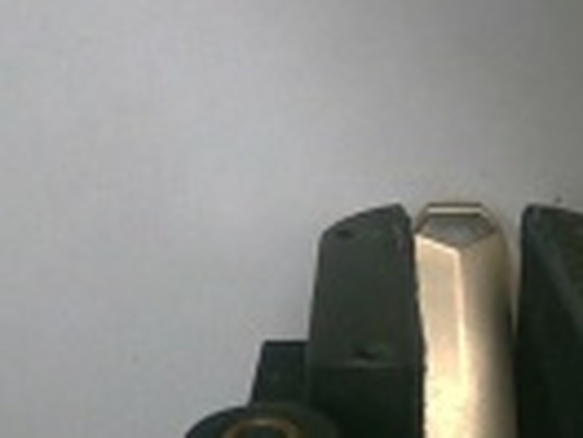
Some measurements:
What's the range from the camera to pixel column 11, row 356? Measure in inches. 4.6
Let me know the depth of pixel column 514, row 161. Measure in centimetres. 11.7
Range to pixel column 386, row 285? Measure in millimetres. 87
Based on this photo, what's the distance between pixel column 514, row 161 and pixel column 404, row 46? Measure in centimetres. 2.1
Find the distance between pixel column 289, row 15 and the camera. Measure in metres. 0.129
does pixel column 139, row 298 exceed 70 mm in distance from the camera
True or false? true
